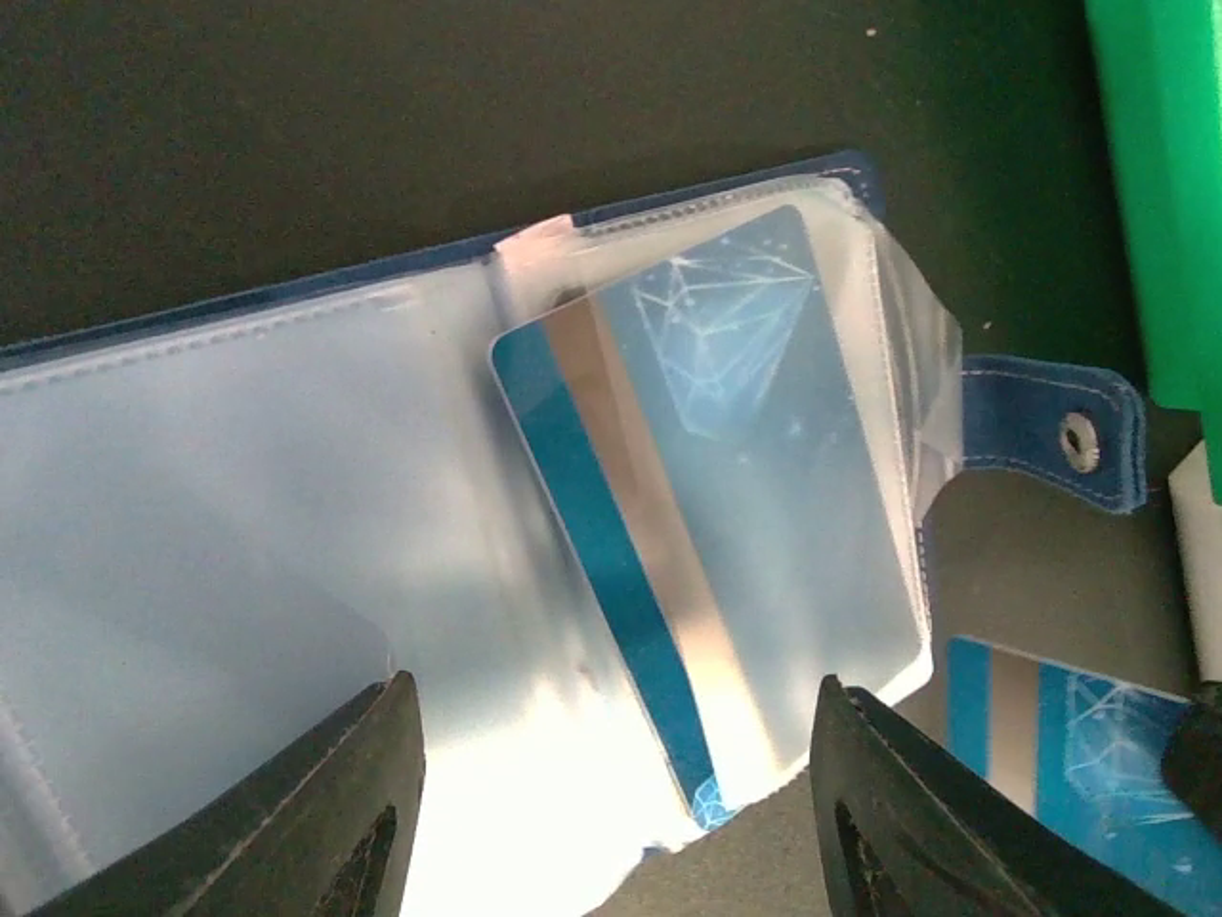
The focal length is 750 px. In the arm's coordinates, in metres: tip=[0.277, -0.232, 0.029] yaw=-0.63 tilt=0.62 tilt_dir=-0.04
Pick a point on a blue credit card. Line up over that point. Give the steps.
Blue credit card: pixel (1066, 740)
Where the gripper would land: (567, 684)
Offset right in the image ≈ 0.088 m
Offset up in the image ≈ -0.021 m
Image right, in the arm's axes = (cos(yaw), sin(yaw)) = (cos(-0.63), sin(-0.63)) = (0.808, -0.589)
Image up, in the arm's axes = (-sin(yaw), cos(yaw)) = (0.589, 0.808)
Move = offset right * image right + offset up * image up = 0.088 * (0.808, -0.589) + (-0.021) * (0.589, 0.808) = (0.059, -0.069) m
Target = tip + move = (0.277, -0.232) + (0.059, -0.069) = (0.336, -0.301) m
Distance to move = sqrt(0.059^2 + (-0.069)^2) = 0.091 m
Lined up before moving (within 0.02 m)? 0.091 >= 0.02, so no
